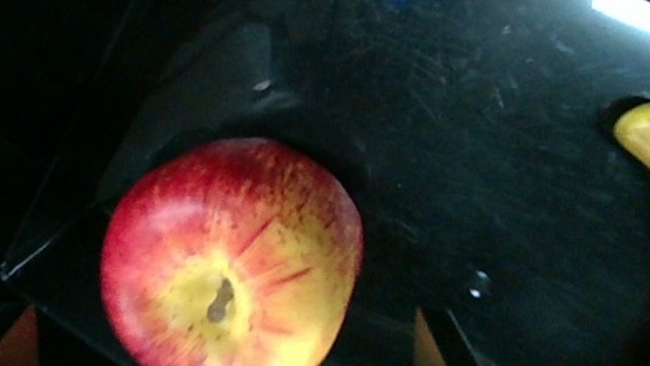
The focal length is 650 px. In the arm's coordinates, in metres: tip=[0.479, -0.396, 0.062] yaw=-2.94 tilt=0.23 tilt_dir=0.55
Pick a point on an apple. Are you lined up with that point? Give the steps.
Apple: pixel (231, 268)
Where the gripper would land: (225, 345)
Gap right in the picture ≈ 0.004 m
Gap up in the picture ≈ 0.023 m
Picture right, in the arm's axes = (cos(yaw), sin(yaw)) = (cos(-2.94), sin(-2.94)) = (-0.980, -0.200)
Picture up, in the arm's axes = (-sin(yaw), cos(yaw)) = (0.200, -0.980)
Move = gap right × picture right + gap up × picture up = 0.004 × (-0.980, -0.200) + 0.023 × (0.200, -0.980) = (0.001, -0.023) m
Goal = tip + move = (0.479, -0.396) + (0.001, -0.023) = (0.480, -0.419) m
Length of the move = √(0.001² + (-0.023)²) = 0.023 m
Lined up (within 0.02 m)? 0.023 ≥ 0.02, so no
